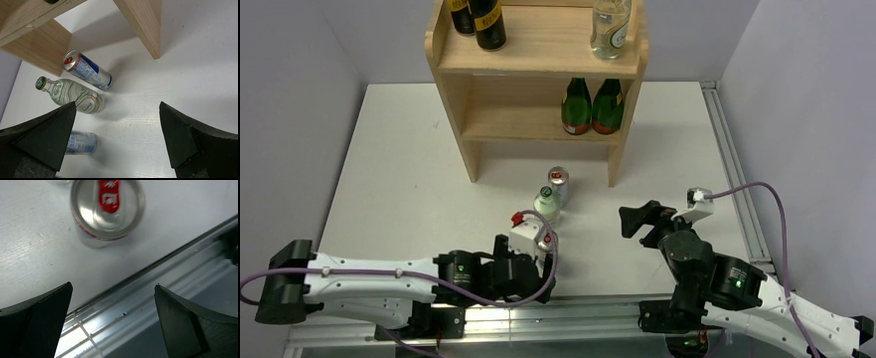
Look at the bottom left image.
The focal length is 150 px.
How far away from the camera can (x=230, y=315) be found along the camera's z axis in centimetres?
31.2

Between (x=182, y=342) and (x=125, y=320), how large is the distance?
17.9cm

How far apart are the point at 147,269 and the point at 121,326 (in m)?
0.110

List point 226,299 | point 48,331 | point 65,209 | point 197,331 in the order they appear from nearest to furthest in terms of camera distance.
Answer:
point 197,331
point 48,331
point 65,209
point 226,299

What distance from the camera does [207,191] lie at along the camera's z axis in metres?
0.274

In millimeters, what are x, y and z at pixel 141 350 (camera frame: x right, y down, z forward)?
(44, 150, 269)

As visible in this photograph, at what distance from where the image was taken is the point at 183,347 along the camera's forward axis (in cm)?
8.3

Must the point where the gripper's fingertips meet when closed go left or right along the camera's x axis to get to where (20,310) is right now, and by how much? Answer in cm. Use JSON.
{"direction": "left", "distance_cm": 4.8}

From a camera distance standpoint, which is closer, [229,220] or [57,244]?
[57,244]

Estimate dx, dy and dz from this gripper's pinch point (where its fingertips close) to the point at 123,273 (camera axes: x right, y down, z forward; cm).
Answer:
(1.5, -1.2, 10.1)

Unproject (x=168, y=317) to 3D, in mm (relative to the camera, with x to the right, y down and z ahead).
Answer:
(38, 36, 110)

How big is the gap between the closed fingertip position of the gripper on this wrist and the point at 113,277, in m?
0.097

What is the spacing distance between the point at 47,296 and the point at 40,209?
162mm

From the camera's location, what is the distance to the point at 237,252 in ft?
0.918

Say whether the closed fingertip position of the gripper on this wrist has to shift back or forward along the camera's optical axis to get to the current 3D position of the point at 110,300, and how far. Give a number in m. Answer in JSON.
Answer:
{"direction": "forward", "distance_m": 0.097}

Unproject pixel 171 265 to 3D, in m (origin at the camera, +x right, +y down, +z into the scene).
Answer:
(0.097, -0.009, 0.267)

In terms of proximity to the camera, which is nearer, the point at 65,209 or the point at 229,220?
the point at 65,209

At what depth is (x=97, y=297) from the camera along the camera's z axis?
242 mm

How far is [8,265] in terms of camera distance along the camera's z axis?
206 millimetres

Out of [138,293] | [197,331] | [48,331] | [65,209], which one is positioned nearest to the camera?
[197,331]

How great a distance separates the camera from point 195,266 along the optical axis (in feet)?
0.920

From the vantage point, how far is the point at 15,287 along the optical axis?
0.693 feet

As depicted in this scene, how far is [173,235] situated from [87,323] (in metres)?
0.217

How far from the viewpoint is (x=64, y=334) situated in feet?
0.756

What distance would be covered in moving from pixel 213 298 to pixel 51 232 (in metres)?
0.332

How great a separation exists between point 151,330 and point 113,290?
0.108m

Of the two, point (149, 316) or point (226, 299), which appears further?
point (226, 299)
